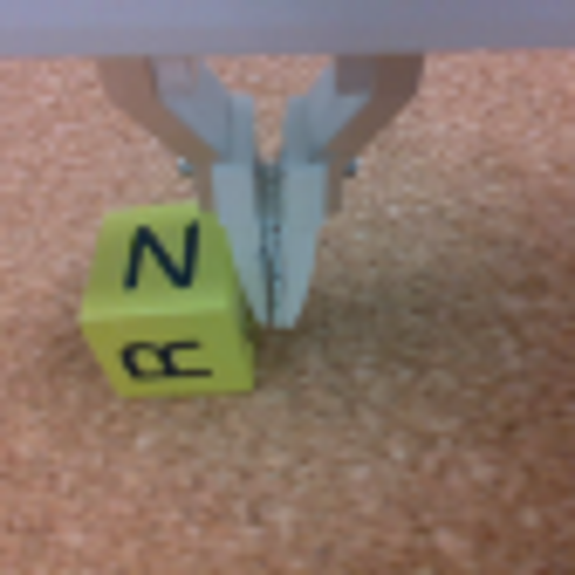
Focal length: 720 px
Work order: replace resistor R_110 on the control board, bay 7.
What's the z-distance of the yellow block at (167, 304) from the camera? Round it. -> approximately 7 inches
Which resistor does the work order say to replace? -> R_110
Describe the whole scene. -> A pale gray gripper comes in from the top of the picture, with its two fingers tapering together near the middle. To the left of the fingertips sits a yellow-green cube with dark letters on its visible faces. The surface underneath is a speckled brown that looks like cork, and the rest of it is bare.
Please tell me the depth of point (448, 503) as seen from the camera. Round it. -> approximately 6 inches
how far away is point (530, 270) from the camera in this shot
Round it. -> approximately 8 inches
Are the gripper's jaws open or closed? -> Closed, or very nearly so
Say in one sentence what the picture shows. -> A robot gripper points down beside a yellow-green block with letters on it, on a speckled brown surface.
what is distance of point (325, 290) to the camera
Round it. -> approximately 8 inches
